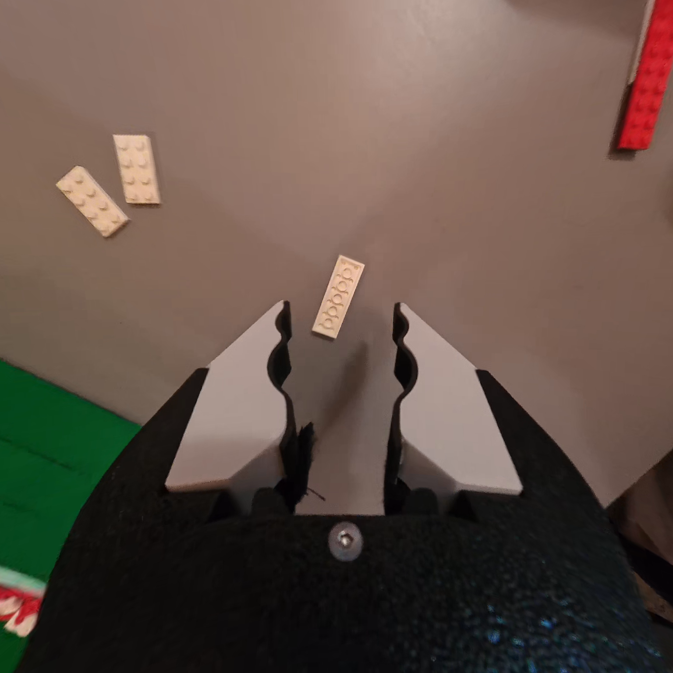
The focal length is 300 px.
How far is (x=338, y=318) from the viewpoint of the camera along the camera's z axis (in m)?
0.184

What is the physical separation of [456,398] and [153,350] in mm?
181

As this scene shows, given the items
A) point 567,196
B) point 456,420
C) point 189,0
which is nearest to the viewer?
point 456,420

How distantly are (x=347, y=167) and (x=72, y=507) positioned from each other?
0.208m

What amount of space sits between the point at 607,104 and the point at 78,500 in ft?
1.097

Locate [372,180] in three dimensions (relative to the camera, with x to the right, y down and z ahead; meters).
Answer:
(0.021, -0.088, 0.167)

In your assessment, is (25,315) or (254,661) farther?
(25,315)

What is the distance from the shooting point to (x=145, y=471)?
6.5 centimetres

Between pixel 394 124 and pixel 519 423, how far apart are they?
0.163 m

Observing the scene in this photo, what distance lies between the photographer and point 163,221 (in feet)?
0.552

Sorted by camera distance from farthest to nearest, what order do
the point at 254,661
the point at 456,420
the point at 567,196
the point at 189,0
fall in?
1. the point at 567,196
2. the point at 189,0
3. the point at 456,420
4. the point at 254,661

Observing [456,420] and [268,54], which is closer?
[456,420]

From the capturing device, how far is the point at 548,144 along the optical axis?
0.543ft

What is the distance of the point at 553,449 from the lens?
2.68 inches

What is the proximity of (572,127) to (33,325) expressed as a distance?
33.2cm

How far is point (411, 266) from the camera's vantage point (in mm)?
180

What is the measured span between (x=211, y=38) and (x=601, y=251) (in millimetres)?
250

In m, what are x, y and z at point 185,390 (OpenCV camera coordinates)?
(-0.043, 0.015, 0.085)

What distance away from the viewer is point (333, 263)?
17.8 cm

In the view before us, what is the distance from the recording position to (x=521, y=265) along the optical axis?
0.183m

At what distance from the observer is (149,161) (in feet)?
0.517

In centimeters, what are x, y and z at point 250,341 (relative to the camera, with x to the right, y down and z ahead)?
(-3.0, 0.2, 10.5)

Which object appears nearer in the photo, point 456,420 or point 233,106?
point 456,420
